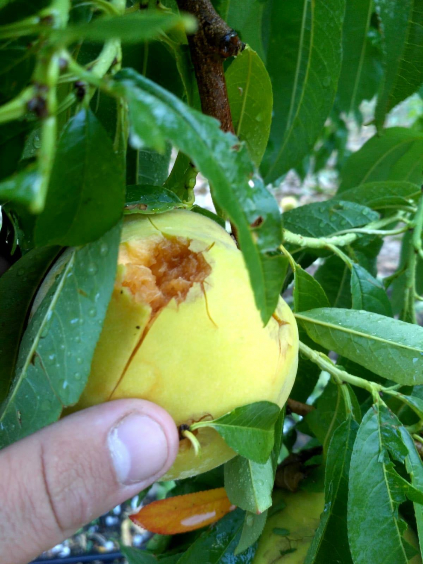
<question>For this image, is the fallen leaf at pixel (183, 511) less than 44 cm away from the camera?</question>
<answer>Yes.</answer>
<question>Estimate how far from the lens the green leaf at pixel (221, 177) is.</question>
<answer>17 cm.</answer>
<question>camera to the point at (371, 443) distance pls</question>
<answer>26 cm.</answer>
<question>From where this photo was taken, how far away is the point at (60, 348)?</question>
<answer>19 cm.</answer>
